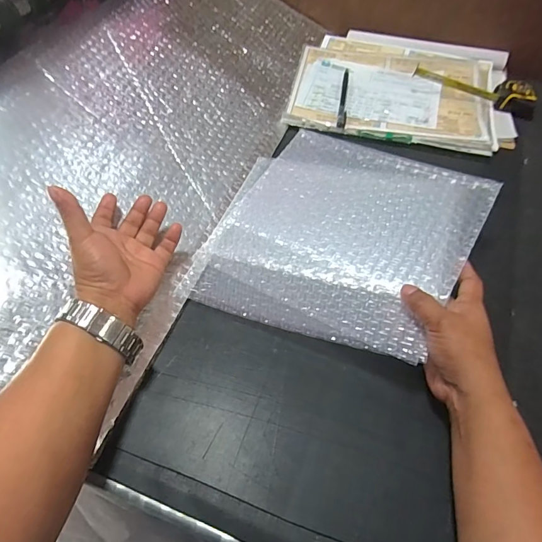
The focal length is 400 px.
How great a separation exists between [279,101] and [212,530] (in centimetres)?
56.3

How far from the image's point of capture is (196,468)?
1.088 feet

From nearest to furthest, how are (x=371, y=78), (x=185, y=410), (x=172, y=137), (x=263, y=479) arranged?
(x=263, y=479) → (x=185, y=410) → (x=172, y=137) → (x=371, y=78)

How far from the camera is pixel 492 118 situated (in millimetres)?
627

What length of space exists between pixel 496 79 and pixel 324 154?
402 millimetres

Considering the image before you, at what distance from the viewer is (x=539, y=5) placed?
661mm

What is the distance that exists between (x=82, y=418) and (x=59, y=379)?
0.034 meters

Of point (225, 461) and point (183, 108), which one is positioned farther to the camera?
point (183, 108)

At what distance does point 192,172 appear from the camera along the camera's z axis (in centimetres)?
50.6

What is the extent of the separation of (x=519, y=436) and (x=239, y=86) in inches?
21.89

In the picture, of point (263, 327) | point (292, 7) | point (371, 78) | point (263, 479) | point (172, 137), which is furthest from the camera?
point (292, 7)

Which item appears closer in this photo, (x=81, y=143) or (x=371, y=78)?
(x=81, y=143)

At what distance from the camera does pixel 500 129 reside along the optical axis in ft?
2.010

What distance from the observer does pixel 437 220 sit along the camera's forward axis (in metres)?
0.422

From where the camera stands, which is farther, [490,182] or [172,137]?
[172,137]

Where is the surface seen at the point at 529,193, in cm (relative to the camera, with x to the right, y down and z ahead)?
(34.9, -10.5, 54.6)

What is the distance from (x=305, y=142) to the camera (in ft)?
1.712

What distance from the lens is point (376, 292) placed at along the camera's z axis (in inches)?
15.37

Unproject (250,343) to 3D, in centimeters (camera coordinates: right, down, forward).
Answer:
(-2.0, 7.2, 40.1)

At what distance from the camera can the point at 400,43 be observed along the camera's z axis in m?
0.736

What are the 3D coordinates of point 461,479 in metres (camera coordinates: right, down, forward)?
(0.141, 0.155, 0.299)

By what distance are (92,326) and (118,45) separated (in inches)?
16.85

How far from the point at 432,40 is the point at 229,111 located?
1.421ft
